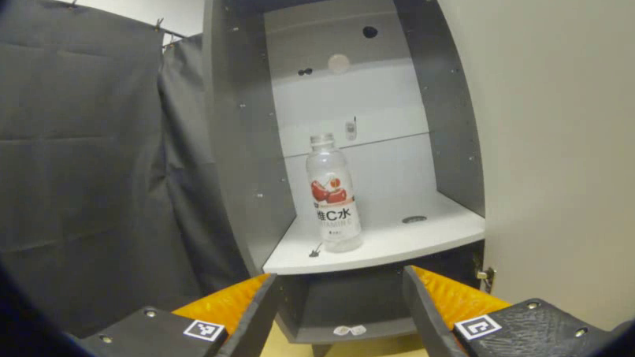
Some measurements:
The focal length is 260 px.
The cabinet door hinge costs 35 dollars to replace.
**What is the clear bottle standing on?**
A white cabinet shelf

**please estimate depth for the bottle @ (334, 194)
No need to be exact. Spell it out.**
thirty-eight centimetres

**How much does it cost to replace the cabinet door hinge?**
Replacing the cabinet door hinge costs 35 dollars.

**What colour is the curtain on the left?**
Dark grey

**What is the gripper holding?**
Nothing

